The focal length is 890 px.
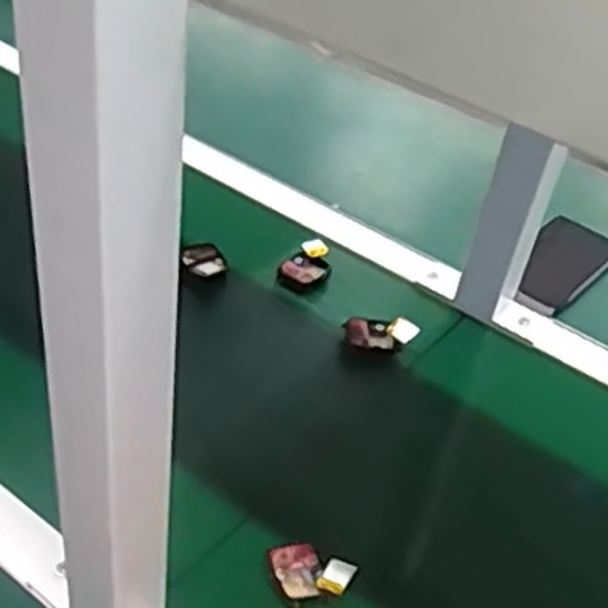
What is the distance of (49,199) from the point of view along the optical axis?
325 millimetres

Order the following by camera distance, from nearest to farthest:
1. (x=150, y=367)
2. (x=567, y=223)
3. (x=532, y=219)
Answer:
(x=150, y=367), (x=532, y=219), (x=567, y=223)

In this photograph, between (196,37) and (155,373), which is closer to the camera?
(155,373)

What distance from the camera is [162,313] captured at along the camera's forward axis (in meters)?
0.366

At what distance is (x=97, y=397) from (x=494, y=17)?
206 mm

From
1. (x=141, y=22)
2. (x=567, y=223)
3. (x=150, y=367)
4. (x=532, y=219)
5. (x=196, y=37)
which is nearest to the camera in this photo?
(x=141, y=22)

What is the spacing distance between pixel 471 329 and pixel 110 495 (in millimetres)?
443

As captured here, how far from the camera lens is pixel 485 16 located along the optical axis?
0.306 metres

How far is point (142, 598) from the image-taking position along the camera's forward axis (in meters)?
0.473

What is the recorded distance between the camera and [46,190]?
325mm

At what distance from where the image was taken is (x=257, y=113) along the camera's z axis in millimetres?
1190

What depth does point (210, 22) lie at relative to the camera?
3.739ft

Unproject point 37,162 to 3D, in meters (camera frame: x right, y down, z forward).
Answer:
(-0.095, -0.050, 0.320)

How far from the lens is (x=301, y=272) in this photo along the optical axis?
0.791 metres

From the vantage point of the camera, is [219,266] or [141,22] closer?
[141,22]

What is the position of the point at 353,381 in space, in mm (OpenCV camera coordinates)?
(39, 62, 711)

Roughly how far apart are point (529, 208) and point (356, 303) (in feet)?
0.548

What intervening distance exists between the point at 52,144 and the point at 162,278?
6.9cm

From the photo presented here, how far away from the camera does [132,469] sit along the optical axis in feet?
1.323

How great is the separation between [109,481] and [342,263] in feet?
1.479

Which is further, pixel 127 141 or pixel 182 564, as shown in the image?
pixel 182 564

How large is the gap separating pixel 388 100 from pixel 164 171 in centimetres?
86.2

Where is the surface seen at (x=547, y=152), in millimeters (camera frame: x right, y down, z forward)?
(179, -110, 687)
